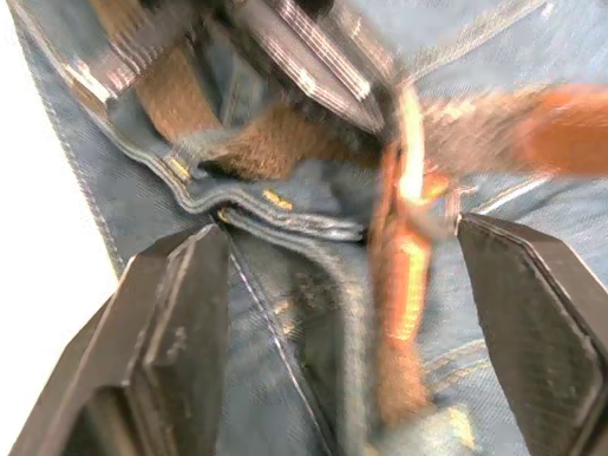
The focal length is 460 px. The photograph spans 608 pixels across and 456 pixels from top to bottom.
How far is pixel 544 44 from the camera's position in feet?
0.769

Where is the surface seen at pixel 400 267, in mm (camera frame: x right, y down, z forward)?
(26, 10, 124)

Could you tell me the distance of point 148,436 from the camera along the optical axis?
6.3cm

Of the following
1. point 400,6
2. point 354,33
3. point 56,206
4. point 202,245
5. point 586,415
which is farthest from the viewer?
point 400,6

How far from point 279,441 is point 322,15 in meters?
0.128

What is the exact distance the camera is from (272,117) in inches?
6.25

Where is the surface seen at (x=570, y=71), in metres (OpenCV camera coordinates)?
(0.134, -0.079, 0.228)

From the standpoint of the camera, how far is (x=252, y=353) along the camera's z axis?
15.4 cm

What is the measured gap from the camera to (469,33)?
0.233 m

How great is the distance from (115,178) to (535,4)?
0.233 metres

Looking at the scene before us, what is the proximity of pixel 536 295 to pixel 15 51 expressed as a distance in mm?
245

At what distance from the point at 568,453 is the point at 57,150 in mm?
202

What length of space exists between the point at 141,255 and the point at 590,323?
0.222ft

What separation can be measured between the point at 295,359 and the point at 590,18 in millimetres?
239

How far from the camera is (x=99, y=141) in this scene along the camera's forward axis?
0.191 m

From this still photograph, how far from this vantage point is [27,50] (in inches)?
8.35

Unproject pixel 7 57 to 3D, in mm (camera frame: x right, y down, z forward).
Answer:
(-140, -81, 215)

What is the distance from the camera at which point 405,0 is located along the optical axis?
0.240m

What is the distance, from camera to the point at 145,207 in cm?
17.6

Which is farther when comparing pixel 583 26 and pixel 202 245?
pixel 583 26

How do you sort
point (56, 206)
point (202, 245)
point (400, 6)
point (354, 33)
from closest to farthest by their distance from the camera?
1. point (202, 245)
2. point (354, 33)
3. point (56, 206)
4. point (400, 6)

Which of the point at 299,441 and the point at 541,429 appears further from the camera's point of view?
the point at 299,441

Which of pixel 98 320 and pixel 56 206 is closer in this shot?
pixel 98 320
